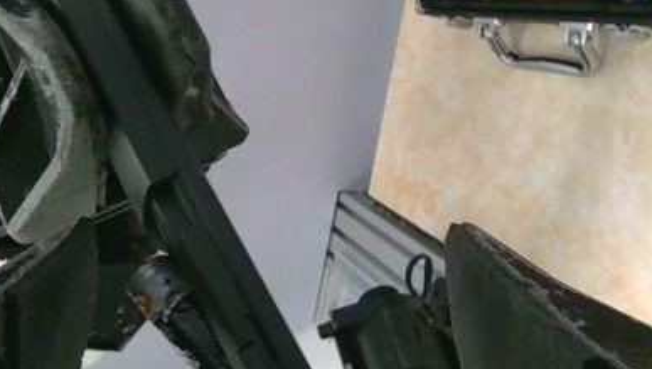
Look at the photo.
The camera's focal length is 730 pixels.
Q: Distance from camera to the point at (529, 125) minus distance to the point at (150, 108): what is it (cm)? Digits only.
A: 45.4
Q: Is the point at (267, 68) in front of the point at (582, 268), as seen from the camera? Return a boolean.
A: False
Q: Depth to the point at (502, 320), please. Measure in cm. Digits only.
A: 11.4
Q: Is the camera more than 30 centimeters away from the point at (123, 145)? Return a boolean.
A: False
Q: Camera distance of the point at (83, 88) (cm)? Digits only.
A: 12.4
